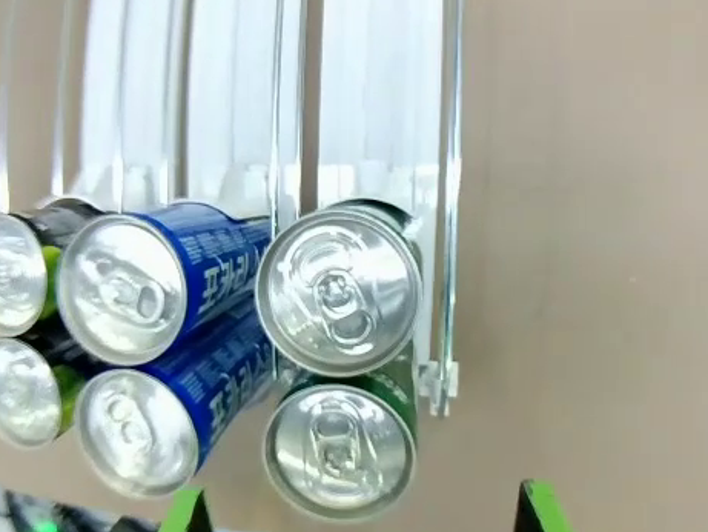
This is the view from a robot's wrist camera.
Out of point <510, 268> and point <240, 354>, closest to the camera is point <240, 354>.
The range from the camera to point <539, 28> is 27.6cm.
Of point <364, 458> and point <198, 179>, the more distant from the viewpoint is point <198, 179>.
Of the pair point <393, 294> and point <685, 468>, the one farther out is point <685, 468>.
